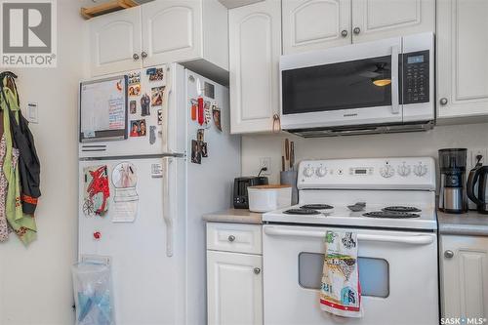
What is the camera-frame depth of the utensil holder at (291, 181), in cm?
229.5
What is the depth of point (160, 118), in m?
1.903
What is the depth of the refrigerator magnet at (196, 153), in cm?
201.0
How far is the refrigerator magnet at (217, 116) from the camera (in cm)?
225.6
